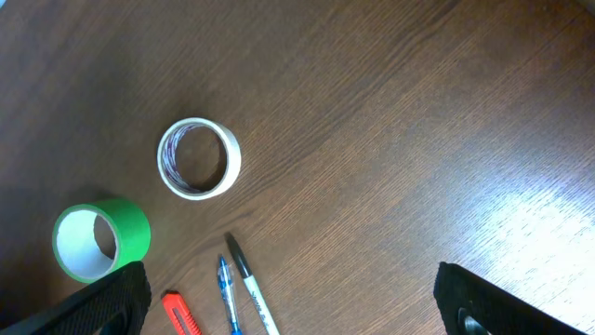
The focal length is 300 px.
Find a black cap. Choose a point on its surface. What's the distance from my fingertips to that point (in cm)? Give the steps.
Where the fingertips would meet: pixel (294, 277), depth ≈ 9.5 cm
Black cap: pixel (238, 257), depth ≈ 34.5 cm
Ahead = object depth - fingertip depth = 34.5 - 9.5 = 25.0 cm
Right of the fingertips ≈ -6.4 cm
Down from the fingertips ≈ 6.9 cm
Distance = sqrt(ahead^2 + right^2 + down^2) = sqrt(25.0^2 + (-6.4)^2 + 6.9^2) = 26.7 cm
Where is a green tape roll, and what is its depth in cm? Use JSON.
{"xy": [84, 261], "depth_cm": 35.7}
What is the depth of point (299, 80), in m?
0.330
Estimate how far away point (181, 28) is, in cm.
35.1
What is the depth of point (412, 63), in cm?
30.9
